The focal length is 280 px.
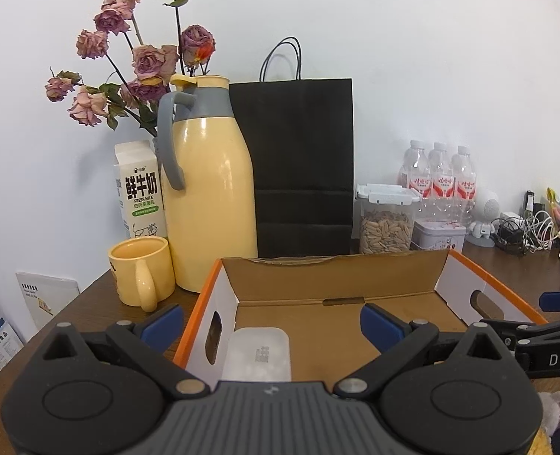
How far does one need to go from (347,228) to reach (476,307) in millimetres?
275

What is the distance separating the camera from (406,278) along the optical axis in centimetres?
35.6

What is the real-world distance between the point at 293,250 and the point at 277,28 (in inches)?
18.91

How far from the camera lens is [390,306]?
1.127 ft

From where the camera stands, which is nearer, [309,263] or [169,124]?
[169,124]

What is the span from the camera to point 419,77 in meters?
0.506

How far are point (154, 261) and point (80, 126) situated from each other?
54.6cm

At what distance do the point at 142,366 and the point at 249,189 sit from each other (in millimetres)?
353

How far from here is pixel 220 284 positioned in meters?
0.311

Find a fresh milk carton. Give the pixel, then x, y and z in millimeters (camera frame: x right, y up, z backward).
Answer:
(139, 192), at (-247, 64, -442)

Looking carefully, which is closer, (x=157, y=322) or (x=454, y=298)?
(x=157, y=322)

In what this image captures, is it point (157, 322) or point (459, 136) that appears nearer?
point (157, 322)

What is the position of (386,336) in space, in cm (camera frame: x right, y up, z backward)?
(4.7, -4.8, -10.9)

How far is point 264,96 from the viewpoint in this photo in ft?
1.501

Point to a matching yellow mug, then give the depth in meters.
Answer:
(142, 270), 0.318 meters

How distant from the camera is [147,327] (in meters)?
0.098

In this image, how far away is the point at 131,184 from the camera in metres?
0.430

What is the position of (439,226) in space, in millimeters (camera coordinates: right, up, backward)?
(314, 4, -482)

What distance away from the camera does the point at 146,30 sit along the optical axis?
49.6 cm

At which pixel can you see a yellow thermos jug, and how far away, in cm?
(209,182), 35.3 cm
